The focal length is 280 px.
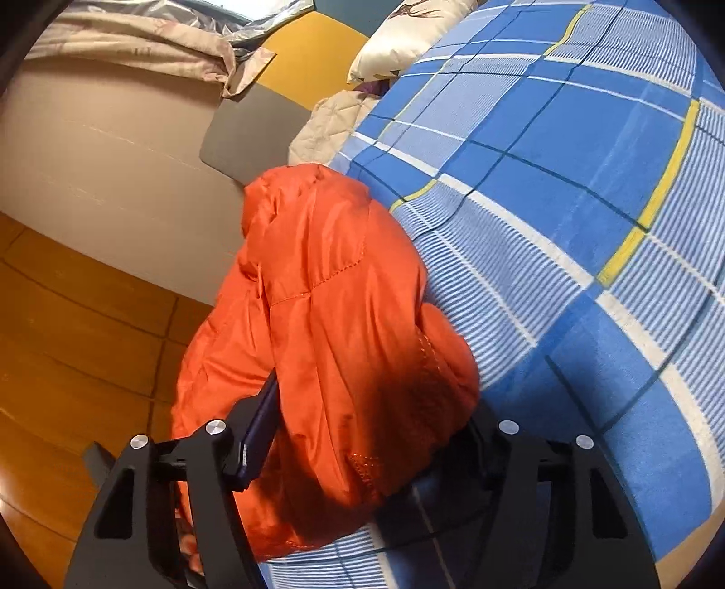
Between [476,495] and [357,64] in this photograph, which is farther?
[357,64]

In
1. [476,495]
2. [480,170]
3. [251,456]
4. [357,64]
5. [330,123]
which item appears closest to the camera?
[251,456]

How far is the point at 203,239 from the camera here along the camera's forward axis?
4.507 ft

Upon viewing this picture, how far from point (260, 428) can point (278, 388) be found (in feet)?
0.07

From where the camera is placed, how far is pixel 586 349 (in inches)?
3.37

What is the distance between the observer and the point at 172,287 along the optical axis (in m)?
1.51

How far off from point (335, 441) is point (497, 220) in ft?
0.46

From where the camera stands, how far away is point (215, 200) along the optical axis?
49.27 inches

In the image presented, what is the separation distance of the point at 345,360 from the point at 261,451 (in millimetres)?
42

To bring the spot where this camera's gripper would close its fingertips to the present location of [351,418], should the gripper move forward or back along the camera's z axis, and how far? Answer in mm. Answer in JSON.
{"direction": "back", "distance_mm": 40}

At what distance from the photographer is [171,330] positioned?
4.352ft

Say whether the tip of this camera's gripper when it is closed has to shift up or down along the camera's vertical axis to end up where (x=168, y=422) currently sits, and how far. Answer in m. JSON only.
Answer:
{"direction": "down", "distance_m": 0.509}

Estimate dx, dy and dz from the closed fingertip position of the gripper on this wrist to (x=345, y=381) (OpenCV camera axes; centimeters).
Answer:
(-0.7, -1.1, -3.7)

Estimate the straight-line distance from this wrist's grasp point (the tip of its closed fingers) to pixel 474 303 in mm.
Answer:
69

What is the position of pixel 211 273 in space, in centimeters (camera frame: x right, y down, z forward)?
(-92.1, -18.9, 153.2)

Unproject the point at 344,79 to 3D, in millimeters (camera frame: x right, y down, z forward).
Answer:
(-65, -804, 765)

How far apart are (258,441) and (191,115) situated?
1.47m

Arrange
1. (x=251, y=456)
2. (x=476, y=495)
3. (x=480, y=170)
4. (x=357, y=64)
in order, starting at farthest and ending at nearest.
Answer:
1. (x=357, y=64)
2. (x=480, y=170)
3. (x=476, y=495)
4. (x=251, y=456)

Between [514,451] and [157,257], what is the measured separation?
1835mm

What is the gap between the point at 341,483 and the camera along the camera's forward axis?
0.09 meters

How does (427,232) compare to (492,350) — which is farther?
(427,232)

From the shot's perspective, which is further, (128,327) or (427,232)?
(128,327)

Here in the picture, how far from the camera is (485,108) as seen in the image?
17.9 cm

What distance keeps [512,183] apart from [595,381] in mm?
122

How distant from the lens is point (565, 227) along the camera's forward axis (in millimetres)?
108

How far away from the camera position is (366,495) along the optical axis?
8.8cm

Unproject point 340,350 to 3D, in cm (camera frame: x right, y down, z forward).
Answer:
(-0.8, 1.6, 9.5)
